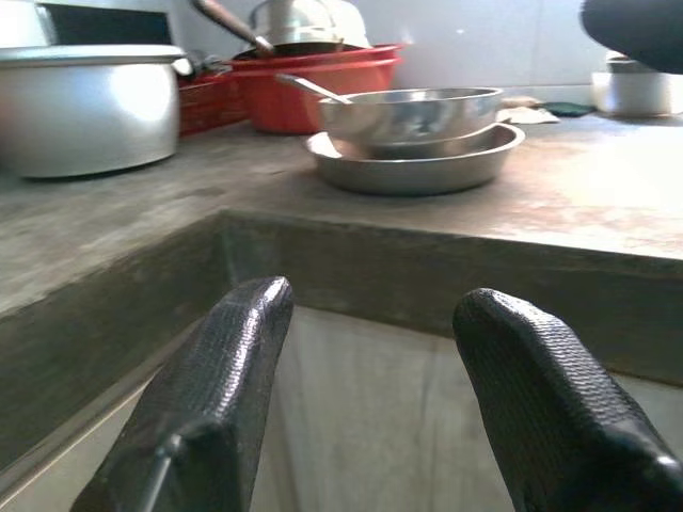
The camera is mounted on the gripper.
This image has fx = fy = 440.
depth of the plate seen at (416, 171): 306 millimeters.
point (385, 432) depth from viewpoint: 397 millimeters.
further back: point (555, 42) or point (122, 280): Point (555, 42).
camera range to point (609, 100): 588 millimeters.
estimated depth of point (555, 379): 64 millimeters.
point (296, 374)-point (537, 353) closer to camera: Point (537, 353).
